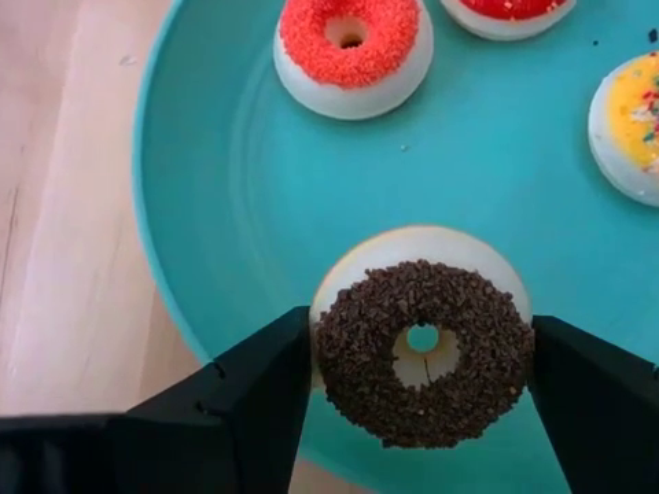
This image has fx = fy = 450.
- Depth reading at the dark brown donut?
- ~3.5in.
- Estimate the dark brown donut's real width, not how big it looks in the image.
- ~1.7in.
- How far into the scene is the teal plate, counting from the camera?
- ~5.6in.
